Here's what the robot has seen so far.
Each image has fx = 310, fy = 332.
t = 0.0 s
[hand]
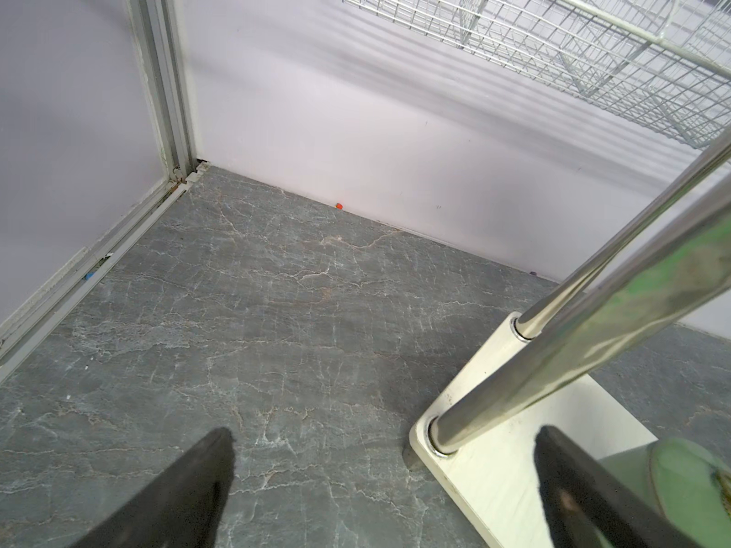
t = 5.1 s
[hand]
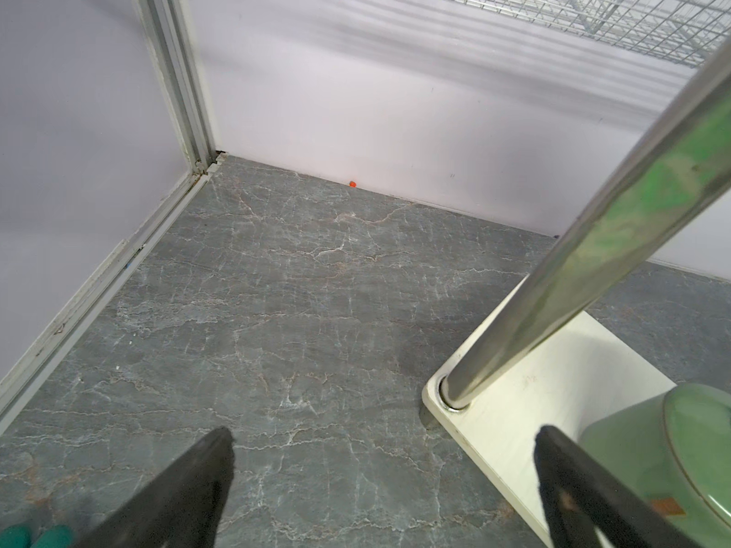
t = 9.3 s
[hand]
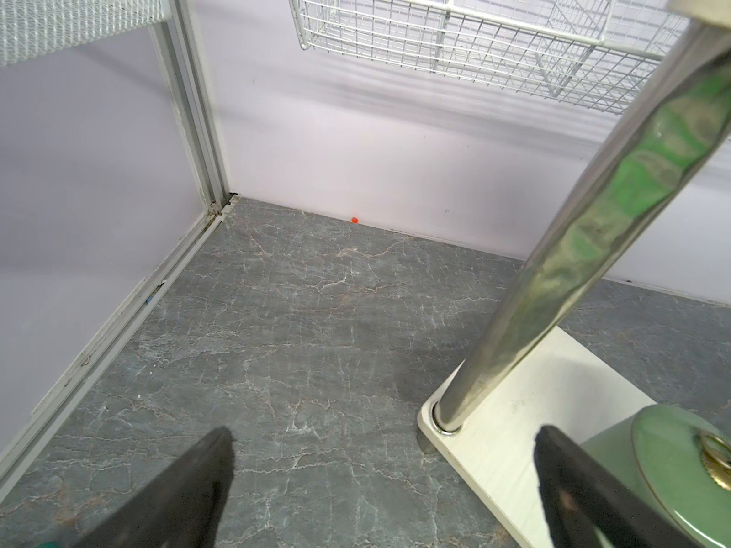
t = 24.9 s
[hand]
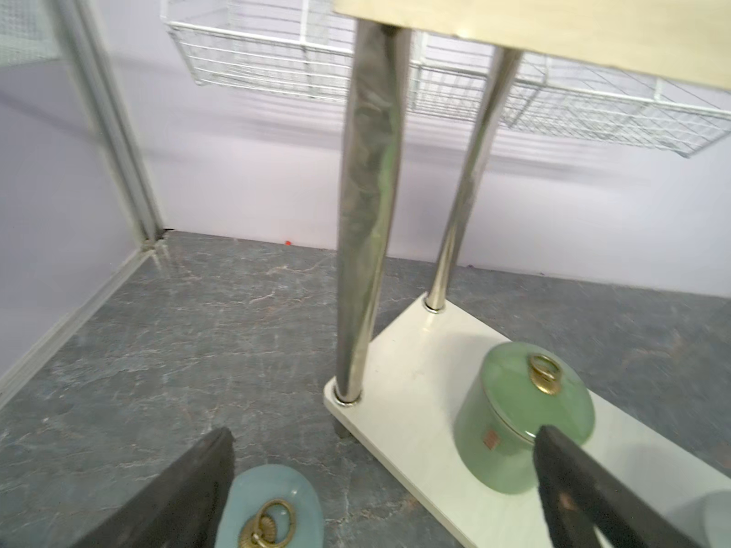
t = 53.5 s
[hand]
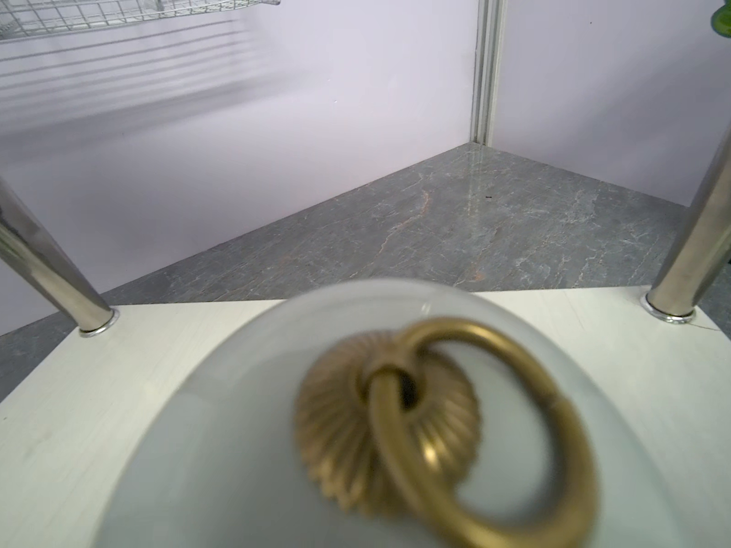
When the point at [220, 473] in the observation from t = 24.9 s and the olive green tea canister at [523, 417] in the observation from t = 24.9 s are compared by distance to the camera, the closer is the point at [220, 473] in the observation from t = 24.9 s.
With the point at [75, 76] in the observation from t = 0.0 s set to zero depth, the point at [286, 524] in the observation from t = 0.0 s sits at -6.6 centimeters.
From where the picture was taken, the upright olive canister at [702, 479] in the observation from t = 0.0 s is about 17.7 centimeters away.
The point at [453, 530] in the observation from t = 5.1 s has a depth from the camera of 25.3 centimeters.
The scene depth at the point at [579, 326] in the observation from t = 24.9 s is 48.3 centimeters.
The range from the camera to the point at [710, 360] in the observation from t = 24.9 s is 45.5 centimeters.
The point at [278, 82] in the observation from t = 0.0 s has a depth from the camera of 39.7 centimeters.
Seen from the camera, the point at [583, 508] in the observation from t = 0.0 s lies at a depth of 7.1 centimeters.
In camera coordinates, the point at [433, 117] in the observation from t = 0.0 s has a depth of 39.7 centimeters.
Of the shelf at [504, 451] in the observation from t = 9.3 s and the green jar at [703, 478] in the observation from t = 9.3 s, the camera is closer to the green jar.
